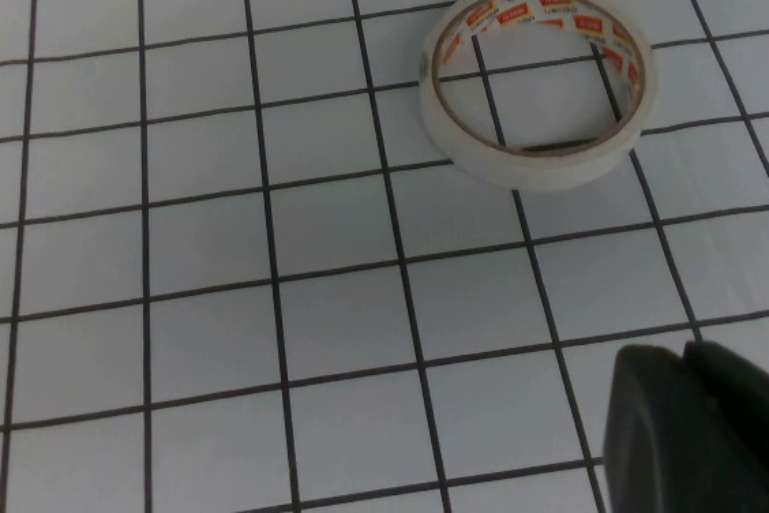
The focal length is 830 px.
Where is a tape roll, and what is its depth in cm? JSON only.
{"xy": [566, 7], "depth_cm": 39.4}
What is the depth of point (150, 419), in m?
0.31
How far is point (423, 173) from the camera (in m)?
0.36
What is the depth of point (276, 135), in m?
0.38
